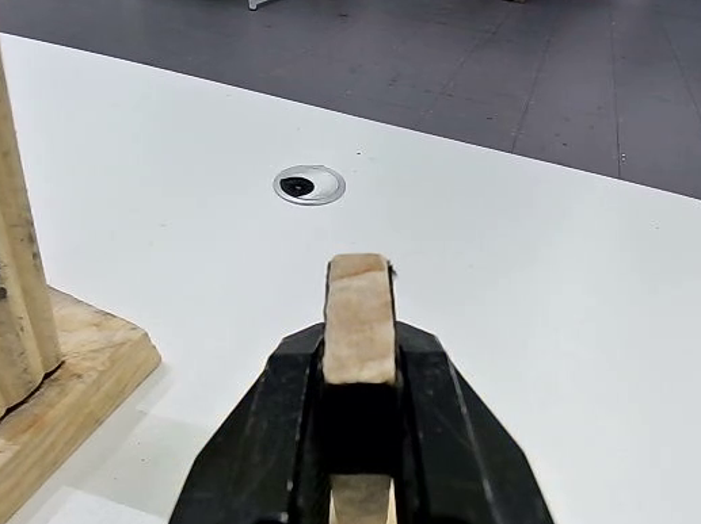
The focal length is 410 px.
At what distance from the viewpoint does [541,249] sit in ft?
0.879

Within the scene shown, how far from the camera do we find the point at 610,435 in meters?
0.180

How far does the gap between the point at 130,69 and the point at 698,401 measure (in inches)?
19.82

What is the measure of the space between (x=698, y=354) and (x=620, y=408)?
6.6 centimetres

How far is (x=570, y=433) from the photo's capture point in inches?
7.10

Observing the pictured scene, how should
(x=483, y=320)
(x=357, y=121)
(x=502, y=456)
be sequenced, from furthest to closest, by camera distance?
(x=357, y=121) > (x=483, y=320) > (x=502, y=456)

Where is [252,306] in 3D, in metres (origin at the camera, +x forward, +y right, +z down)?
(0.224, -0.053, 0.025)

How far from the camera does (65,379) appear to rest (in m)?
0.160

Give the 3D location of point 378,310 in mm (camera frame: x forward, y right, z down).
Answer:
(76, 5, 9)

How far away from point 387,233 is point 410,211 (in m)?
0.029

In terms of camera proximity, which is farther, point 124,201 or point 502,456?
point 124,201

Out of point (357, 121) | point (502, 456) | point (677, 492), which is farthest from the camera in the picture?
point (357, 121)

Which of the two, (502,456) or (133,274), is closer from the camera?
(502,456)

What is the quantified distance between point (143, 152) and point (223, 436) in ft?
1.037

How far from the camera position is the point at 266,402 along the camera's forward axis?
0.064 metres

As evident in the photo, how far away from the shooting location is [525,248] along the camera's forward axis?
26.8cm

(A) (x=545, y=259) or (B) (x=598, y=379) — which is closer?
(B) (x=598, y=379)

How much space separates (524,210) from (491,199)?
24mm

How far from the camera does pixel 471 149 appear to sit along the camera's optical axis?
1.136ft

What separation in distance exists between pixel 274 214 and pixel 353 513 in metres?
0.223

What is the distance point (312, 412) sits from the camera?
0.065 meters

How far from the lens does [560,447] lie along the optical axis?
17.5 centimetres

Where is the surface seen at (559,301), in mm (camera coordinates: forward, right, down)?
(236, 122, 23)
